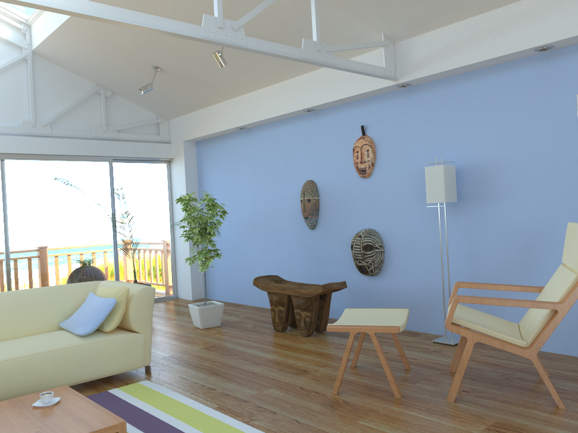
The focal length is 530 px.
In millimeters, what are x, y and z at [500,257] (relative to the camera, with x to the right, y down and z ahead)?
(1662, 325, 4160)

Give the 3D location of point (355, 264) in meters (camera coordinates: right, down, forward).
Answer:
(0.64, 0.47, 5.11)

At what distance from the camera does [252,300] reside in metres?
6.58

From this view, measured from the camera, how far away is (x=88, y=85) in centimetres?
682

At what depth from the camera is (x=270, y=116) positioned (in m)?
5.85

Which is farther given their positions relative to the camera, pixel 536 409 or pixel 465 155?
pixel 465 155

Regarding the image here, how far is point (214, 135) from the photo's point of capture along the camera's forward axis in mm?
6941

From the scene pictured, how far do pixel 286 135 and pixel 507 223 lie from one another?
272 centimetres

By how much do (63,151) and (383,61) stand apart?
4076mm

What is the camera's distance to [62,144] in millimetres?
6475

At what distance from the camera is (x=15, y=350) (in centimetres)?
336

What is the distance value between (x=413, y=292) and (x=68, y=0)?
3.56 metres

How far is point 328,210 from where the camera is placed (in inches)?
218

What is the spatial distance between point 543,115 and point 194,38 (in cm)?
254

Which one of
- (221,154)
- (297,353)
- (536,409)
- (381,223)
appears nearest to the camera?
(536,409)

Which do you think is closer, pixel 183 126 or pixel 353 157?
pixel 353 157

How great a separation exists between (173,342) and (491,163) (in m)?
3.17

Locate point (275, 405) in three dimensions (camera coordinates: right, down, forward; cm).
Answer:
(-8, 112, 312)

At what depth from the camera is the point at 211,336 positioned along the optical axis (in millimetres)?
5030

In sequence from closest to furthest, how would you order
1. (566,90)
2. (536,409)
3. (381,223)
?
(536,409) < (566,90) < (381,223)

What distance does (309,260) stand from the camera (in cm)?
578

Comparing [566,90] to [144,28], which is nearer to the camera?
[144,28]

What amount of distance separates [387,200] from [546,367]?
199 cm
